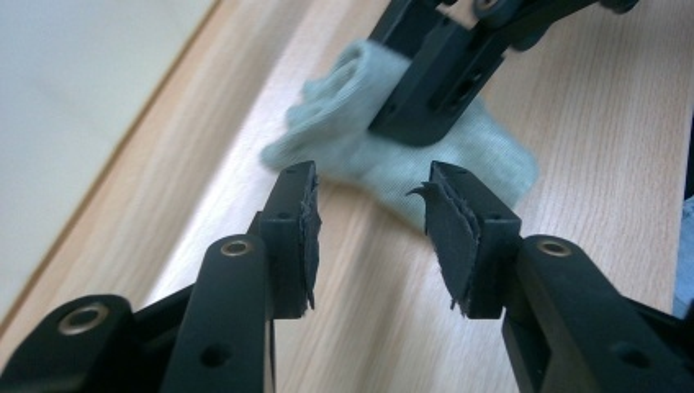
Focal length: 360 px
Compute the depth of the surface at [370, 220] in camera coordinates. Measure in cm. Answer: 13.8cm.
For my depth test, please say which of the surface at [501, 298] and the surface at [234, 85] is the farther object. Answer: The surface at [234, 85].
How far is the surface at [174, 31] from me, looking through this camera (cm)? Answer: 15.5cm.
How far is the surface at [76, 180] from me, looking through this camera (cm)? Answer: 13.3cm.
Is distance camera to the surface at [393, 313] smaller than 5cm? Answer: No.
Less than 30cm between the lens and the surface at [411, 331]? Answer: Yes.
